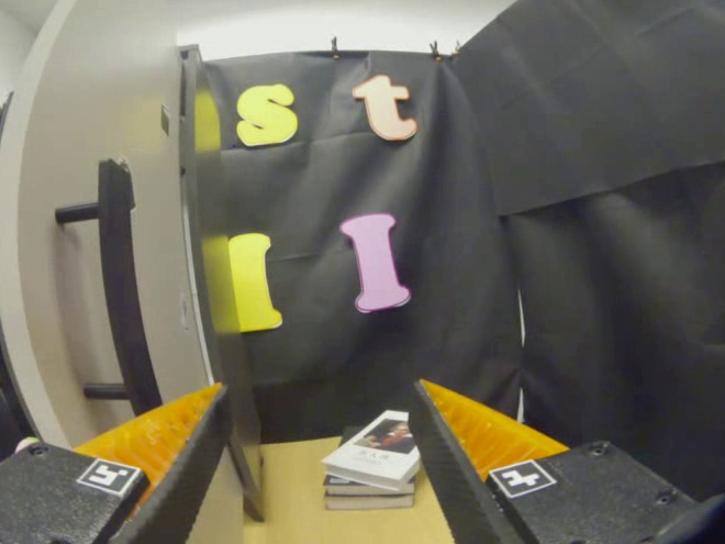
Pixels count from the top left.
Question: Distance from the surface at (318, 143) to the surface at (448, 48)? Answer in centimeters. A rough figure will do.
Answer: 70cm.

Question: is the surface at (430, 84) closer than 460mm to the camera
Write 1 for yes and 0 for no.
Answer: 0

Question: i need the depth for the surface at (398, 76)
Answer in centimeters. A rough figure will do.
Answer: 101cm.

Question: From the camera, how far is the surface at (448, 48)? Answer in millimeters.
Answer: 1047mm.

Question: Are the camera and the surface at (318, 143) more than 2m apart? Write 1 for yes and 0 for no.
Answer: 0

